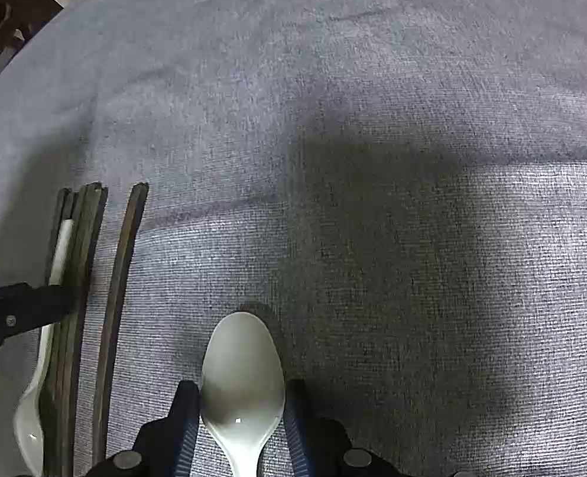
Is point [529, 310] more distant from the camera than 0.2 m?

Nope

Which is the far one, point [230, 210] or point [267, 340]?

Point [230, 210]

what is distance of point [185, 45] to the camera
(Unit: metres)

0.206 m

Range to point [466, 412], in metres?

0.103 m

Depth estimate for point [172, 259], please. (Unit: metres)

0.153 m

